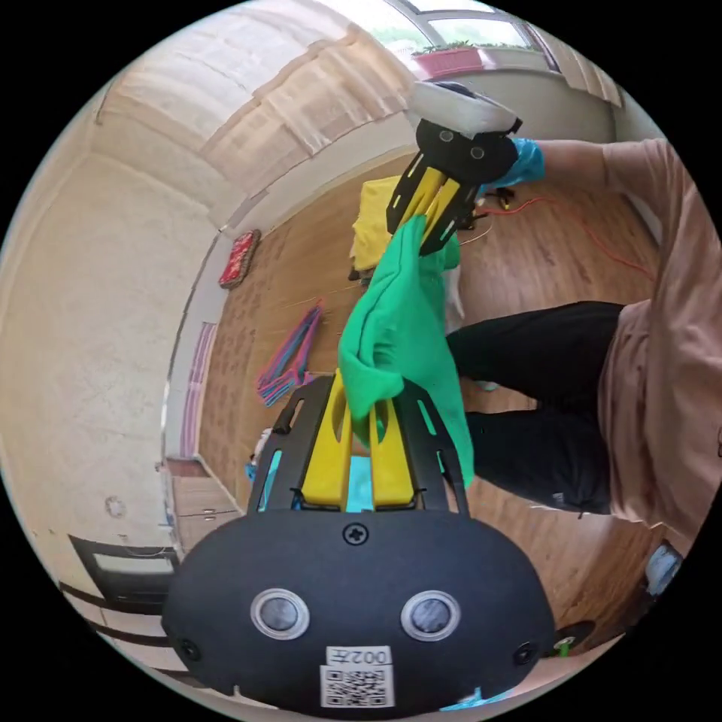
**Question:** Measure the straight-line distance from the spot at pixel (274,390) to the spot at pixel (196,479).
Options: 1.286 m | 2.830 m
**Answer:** 1.286 m

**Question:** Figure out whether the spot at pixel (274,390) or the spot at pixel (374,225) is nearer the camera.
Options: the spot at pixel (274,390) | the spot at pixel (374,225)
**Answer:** the spot at pixel (374,225)

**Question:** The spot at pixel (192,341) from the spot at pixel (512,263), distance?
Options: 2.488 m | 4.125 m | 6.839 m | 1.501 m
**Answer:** 2.488 m

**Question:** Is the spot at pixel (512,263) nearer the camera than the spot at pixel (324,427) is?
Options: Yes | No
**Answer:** No

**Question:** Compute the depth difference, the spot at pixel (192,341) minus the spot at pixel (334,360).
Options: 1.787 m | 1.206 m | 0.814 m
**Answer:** 0.814 m

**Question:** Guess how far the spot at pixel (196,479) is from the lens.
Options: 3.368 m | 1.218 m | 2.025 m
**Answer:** 1.218 m

